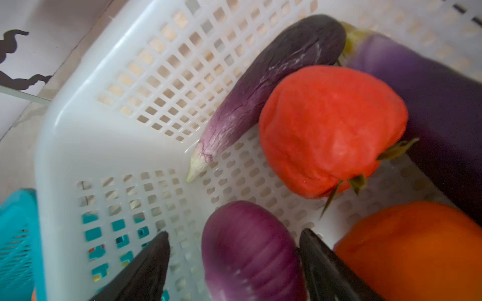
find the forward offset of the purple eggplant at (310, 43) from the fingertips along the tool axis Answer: ~7.0 cm
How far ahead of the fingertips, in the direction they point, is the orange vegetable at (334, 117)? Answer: ~0.8 cm
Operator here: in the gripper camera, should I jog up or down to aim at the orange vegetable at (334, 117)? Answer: up
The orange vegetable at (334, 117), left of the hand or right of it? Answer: right
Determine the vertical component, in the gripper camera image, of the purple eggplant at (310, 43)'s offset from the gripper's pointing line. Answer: up by 9.3 cm
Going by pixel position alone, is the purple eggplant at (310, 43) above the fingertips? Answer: yes
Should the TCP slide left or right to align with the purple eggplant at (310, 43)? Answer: right
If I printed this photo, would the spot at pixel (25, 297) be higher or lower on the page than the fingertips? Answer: lower
